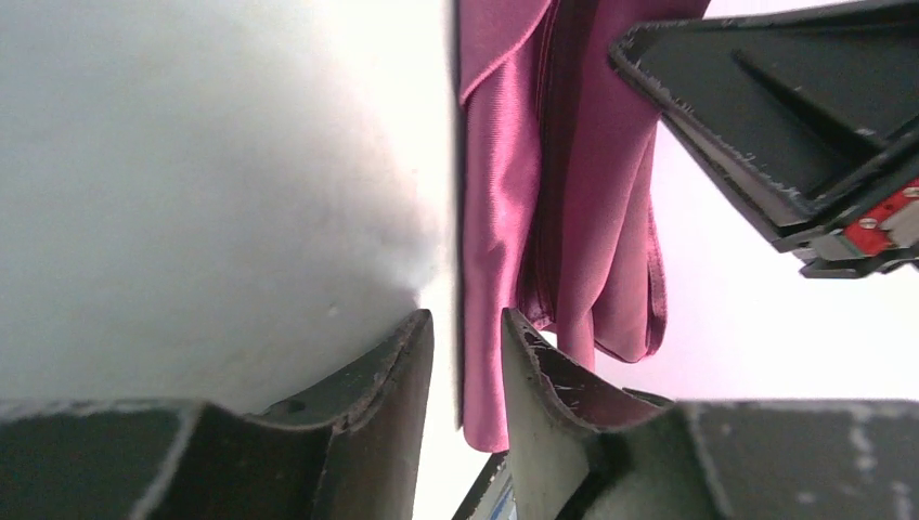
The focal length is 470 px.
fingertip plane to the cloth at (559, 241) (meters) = 0.04
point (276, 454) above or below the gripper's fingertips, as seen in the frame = below
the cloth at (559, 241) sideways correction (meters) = right 0.04
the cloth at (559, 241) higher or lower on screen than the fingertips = higher
